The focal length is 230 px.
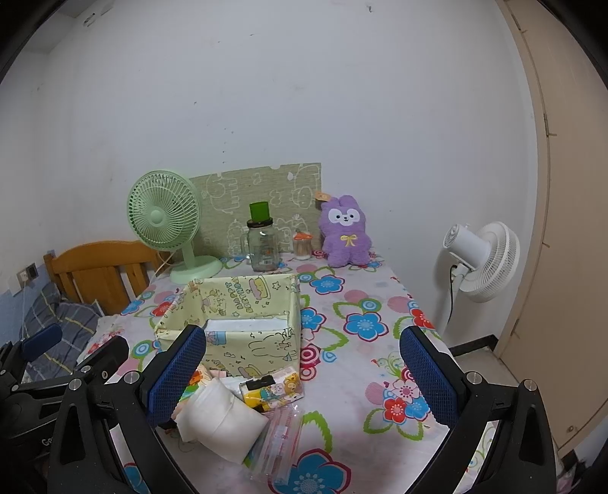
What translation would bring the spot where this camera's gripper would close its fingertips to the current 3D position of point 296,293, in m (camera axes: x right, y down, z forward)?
(-0.010, 0.014, 0.228)

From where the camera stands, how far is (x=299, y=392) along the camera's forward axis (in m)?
0.267

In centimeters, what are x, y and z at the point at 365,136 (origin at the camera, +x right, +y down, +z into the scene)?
(19.8, -38.8, 64.2)

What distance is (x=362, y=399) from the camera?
10.24 inches

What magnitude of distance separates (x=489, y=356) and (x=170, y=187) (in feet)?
5.610

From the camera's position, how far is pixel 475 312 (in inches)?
37.05

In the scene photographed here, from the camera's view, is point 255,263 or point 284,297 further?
point 255,263

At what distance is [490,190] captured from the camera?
0.698 meters

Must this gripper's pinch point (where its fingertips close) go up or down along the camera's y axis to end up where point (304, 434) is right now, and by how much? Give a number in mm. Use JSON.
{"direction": "down", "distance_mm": 168}

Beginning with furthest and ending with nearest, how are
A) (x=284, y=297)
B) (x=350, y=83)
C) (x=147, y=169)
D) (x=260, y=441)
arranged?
(x=147, y=169) > (x=350, y=83) > (x=284, y=297) > (x=260, y=441)

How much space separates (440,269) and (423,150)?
46.6 centimetres

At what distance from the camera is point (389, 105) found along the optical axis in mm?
597

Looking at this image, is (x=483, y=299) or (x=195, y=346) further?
(x=483, y=299)

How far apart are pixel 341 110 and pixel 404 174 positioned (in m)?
0.290

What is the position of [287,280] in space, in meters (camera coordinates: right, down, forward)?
(-0.025, 0.034, 0.399)

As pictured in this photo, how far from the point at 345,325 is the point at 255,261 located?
0.327m

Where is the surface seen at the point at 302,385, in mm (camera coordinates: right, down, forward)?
(0, 174, 294)

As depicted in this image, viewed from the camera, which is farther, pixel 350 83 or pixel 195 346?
pixel 350 83

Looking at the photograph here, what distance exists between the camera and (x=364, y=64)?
0.540 m

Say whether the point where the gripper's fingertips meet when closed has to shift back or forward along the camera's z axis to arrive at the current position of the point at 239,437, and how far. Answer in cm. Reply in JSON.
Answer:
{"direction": "forward", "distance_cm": 6.2}

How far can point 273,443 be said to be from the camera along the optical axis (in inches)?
8.18

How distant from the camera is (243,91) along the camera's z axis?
57.2cm

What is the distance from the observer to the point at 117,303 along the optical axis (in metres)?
0.814

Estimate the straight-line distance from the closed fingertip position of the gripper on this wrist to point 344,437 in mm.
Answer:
192

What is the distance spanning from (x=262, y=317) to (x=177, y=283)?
34.8 cm

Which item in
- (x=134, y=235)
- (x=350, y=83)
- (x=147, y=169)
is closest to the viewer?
(x=350, y=83)

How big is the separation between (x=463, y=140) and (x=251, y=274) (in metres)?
0.883
